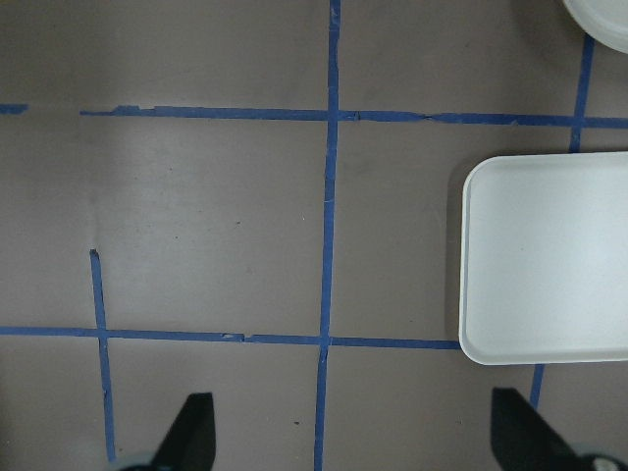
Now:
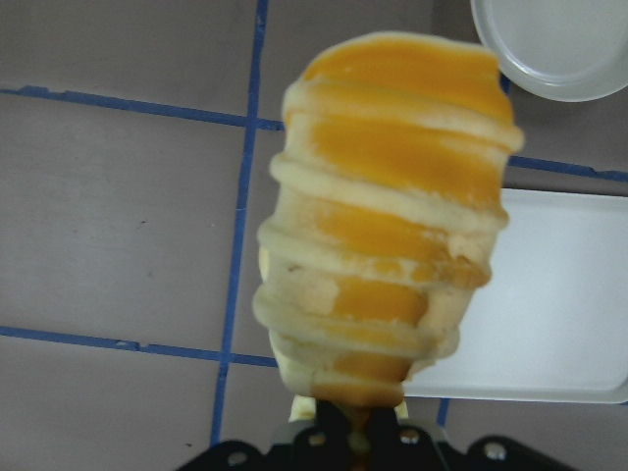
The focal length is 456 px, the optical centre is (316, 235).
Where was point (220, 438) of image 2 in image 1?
[325, 414]
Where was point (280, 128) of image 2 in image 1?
[361, 117]
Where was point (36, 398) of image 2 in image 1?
[157, 391]
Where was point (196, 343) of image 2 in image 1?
[297, 331]
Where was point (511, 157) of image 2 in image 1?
[597, 121]
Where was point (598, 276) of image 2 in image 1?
out of view
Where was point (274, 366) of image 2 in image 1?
[371, 346]
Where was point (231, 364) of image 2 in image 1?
[330, 347]
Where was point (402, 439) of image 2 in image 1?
on the gripper
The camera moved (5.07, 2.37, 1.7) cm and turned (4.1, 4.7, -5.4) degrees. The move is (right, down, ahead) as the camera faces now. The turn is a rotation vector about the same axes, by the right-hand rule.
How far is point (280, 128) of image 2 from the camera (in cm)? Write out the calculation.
In image 1: (361, 117)
Lens distortion: small
Without the rotation = (361, 117) rotated by (-4.1, -4.7, 5.4) degrees = (332, 155)
Disparity in x = 332 - 280 = 52 px
Pixels from centre = 332 - 316 = 16 px
Depth = (focal length * move right - pixels from centre * move ahead) / disparity = (456 * 5.07 - 16 * 1.7) / 52 = (2311.92 - 27.2) / 52 = 2284.72 / 52 = 43.9 cm
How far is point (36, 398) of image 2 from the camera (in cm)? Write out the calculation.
In image 1: (157, 391)
Lens distortion: small
Without the rotation = (157, 391) rotated by (-4.1, -4.7, 5.4) degrees = (92, 416)
Disparity in x = 92 - 36 = 56 px
Pixels from centre = 92 - 316 = -224 px
Depth = (focal length * move right - pixels from centre * move ahead) / disparity = (456 * 5.07 - (-224) * 1.7) / 56 = (2311.92 - (-380.8)) / 56 = 2692.72 / 56 = 48.1 cm
